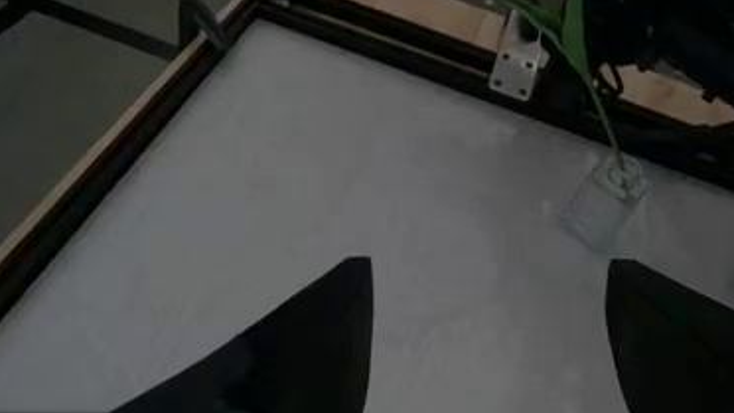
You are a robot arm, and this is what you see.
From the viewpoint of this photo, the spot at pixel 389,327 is 530mm away.
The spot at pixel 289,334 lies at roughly 78mm from the camera.
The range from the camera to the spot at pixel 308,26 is 742mm.
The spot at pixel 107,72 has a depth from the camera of 1832mm.
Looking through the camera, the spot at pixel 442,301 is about 553mm away.
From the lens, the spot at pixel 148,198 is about 573mm away.
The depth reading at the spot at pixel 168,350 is 492mm.
